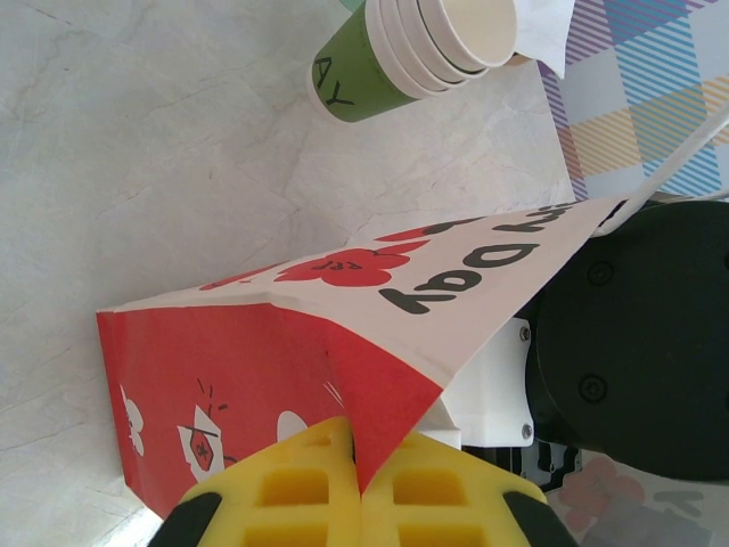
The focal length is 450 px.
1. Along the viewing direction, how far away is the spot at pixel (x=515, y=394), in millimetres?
181 millimetres
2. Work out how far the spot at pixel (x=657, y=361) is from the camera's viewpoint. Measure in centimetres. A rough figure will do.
9 centimetres
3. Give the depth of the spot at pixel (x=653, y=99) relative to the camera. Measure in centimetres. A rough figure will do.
63 centimetres
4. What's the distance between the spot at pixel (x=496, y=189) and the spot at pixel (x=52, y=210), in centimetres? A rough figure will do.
46 centimetres
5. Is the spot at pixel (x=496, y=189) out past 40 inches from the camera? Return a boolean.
false
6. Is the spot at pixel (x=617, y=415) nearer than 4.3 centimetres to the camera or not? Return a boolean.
false
